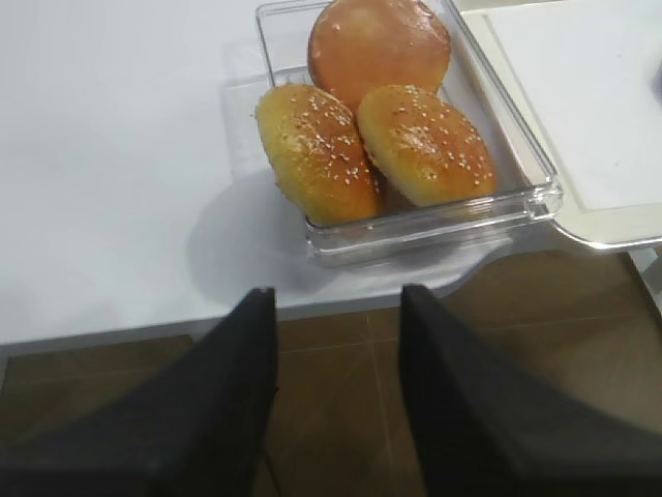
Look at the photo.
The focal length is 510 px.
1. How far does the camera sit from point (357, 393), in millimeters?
Estimated at 1028 millimeters.
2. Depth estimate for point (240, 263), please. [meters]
Maybe 0.298 meters.
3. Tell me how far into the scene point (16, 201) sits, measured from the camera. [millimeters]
330 millimeters or so.
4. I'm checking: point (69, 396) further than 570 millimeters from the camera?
yes
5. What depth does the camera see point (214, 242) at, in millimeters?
It's about 307 millimeters away.
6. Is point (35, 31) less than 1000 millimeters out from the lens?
yes
